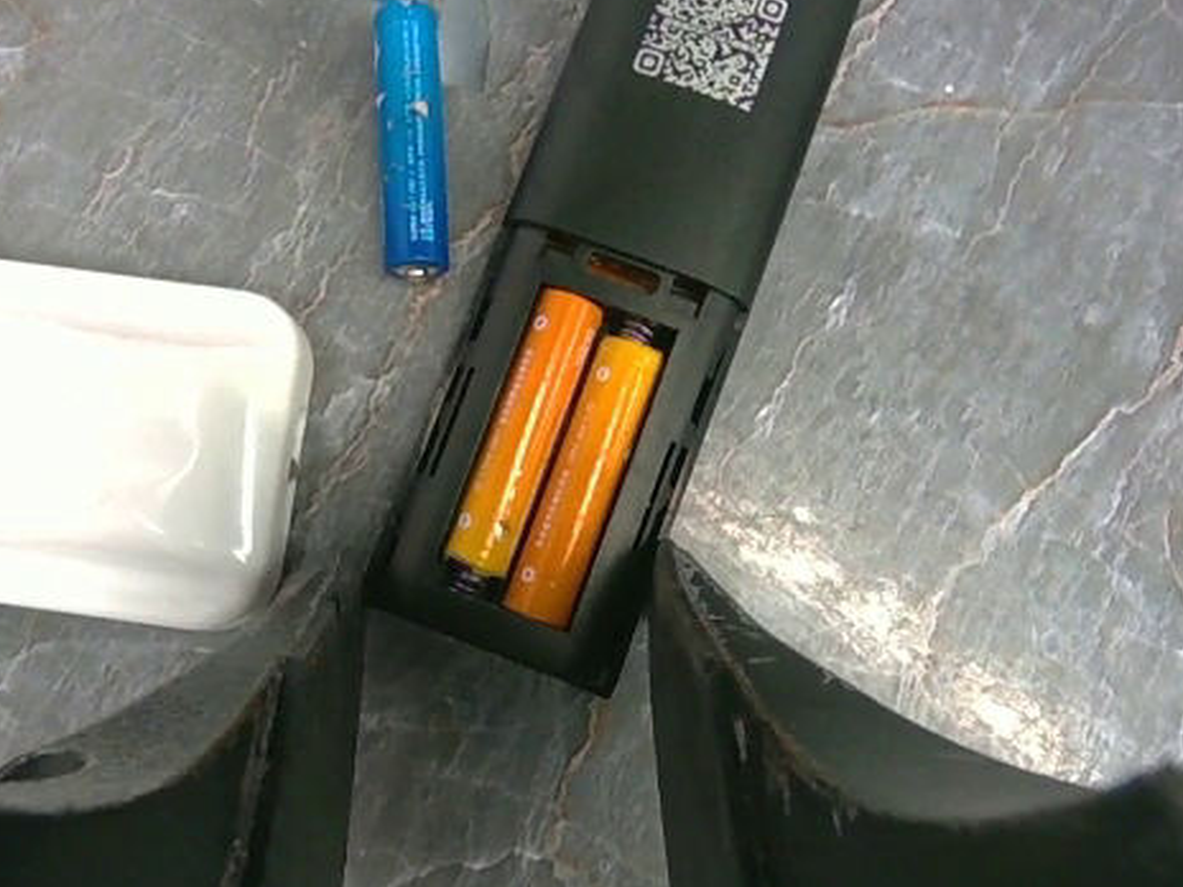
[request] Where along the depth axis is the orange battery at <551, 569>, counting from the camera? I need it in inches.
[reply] Close to 5.6 in.
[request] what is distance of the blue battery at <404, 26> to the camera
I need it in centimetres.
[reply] Around 15.3 cm.
